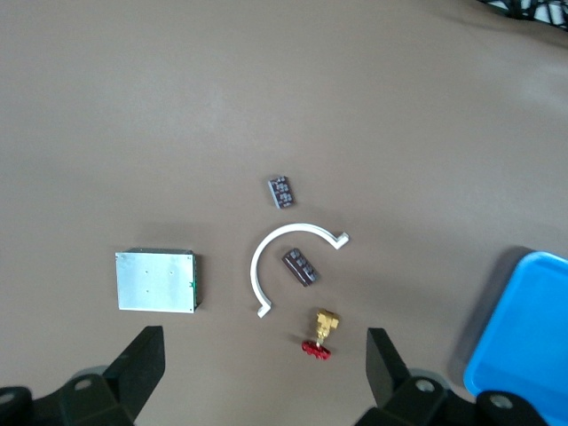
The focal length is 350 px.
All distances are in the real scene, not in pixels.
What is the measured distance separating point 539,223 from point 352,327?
350mm

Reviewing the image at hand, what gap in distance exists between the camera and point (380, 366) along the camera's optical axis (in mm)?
126

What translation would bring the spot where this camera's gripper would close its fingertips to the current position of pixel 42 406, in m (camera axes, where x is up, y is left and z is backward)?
(0.005, 0.063, 0.062)

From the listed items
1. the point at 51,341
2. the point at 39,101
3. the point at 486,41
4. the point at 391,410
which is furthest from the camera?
the point at 51,341

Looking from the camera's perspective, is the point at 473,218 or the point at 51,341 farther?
the point at 51,341

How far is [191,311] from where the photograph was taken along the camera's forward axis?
0.567 m

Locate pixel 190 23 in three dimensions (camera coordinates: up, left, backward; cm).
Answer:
(30.9, 15.4, -54.6)

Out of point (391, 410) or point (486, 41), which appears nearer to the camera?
point (391, 410)

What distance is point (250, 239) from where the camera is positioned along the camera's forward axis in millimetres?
585

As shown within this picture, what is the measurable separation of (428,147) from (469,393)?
43.3 cm

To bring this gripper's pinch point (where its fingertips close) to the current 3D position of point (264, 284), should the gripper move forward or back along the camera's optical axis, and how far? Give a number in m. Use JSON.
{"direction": "forward", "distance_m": 0.430}

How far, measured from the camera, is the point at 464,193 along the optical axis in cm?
55.6

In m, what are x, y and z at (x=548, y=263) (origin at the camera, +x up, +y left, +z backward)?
(-0.073, -0.414, -0.538)

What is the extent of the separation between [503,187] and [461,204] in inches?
2.82

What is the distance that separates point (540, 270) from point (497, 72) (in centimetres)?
32.7

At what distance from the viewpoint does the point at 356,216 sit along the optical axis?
1.870ft

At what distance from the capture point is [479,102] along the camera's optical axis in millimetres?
538

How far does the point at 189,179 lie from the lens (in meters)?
0.577

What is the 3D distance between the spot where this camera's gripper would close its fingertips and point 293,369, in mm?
492

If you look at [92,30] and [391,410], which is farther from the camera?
[92,30]

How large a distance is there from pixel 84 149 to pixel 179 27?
25.8cm

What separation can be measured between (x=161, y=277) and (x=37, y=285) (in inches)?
9.82

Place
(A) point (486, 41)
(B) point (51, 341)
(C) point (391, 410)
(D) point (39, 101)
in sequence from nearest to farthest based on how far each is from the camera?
(C) point (391, 410)
(A) point (486, 41)
(D) point (39, 101)
(B) point (51, 341)

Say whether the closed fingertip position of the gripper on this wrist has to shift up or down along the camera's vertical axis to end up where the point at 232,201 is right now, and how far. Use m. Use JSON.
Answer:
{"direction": "up", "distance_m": 0.089}

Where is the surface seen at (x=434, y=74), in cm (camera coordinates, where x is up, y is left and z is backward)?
(22.3, -23.2, -53.6)

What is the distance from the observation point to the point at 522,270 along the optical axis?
0.532 m

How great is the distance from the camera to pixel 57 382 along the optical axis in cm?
63.5
